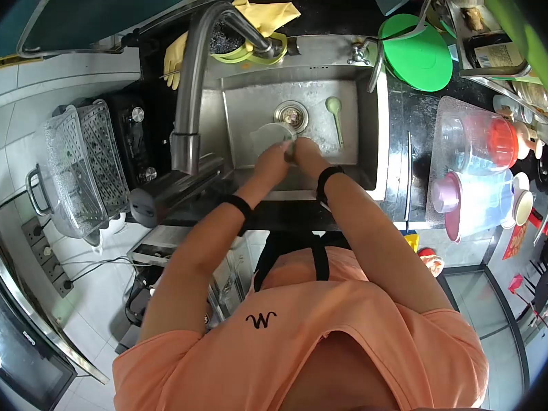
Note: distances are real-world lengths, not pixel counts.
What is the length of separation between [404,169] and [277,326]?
445mm

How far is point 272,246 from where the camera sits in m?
0.68

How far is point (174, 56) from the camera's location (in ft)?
1.27

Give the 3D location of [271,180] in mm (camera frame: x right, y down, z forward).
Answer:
(-5, -53, 446)

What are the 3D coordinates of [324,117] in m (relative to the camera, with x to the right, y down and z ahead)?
(0.158, -0.270, 0.592)

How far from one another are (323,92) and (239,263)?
114.6cm

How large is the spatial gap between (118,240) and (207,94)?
0.78 m

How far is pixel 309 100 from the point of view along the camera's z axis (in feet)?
1.89

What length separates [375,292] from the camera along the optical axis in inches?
8.89

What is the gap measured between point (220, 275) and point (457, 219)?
3.687ft

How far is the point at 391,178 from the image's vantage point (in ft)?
1.49

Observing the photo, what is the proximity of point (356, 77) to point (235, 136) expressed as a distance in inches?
17.04

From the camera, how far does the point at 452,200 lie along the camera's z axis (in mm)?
330

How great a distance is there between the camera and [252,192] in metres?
0.42

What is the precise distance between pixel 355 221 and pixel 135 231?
1024 millimetres

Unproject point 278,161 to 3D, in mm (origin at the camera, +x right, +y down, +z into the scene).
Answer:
(11, -100, 466)

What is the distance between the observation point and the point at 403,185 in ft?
1.49

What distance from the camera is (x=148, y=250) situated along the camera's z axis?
0.95 m
